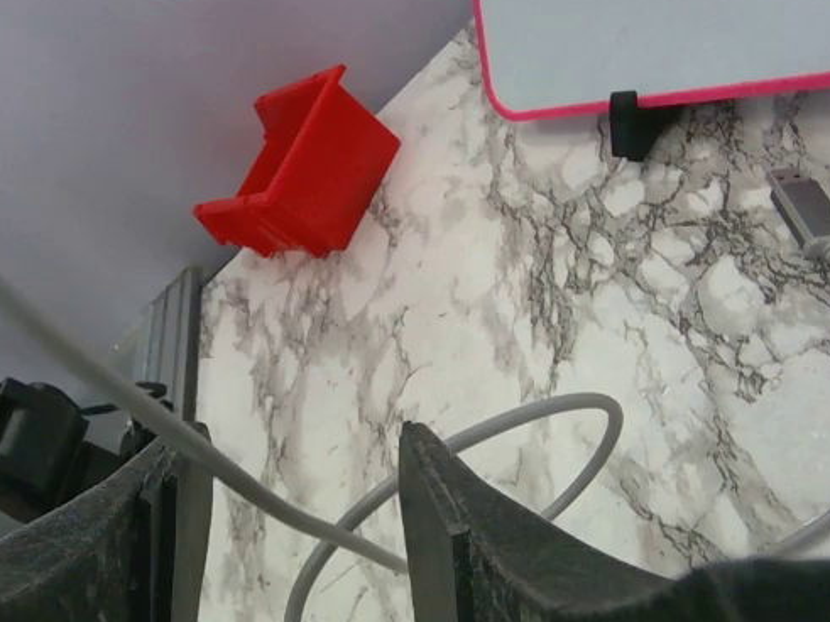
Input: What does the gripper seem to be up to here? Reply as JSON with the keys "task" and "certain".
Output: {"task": "possibly handling or moving around a grey cable", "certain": false}
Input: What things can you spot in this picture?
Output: I can see a red plastic bin, a pale panel with a pink edge and a black piece at its rim, a grey cable, a small grey object, some black equipment and dark gripper fingers.
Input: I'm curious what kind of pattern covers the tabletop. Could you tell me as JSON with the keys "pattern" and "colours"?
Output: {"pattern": "marble-like veins", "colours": ["white", "grey"]}
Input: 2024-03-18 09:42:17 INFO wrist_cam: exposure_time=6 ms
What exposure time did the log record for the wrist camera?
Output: 6 ms
Input: In which direction and by how much should the end effector translate sideways to align with the spot @ <812, 208>? A rough figure will do.
Output: 187 mm right
Input: depth of the spot @ <812, 208>
A rough figure will do.
Output: 273 mm
